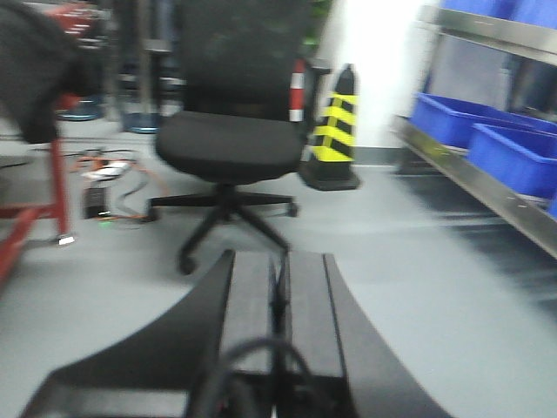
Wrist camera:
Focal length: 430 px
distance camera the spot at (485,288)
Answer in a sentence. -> In camera coordinates, the spot at (485,288) has a depth of 5.2 ft.
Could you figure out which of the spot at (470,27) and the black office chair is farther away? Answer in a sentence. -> Of the spot at (470,27) and the black office chair, the more remote from the camera is the spot at (470,27).
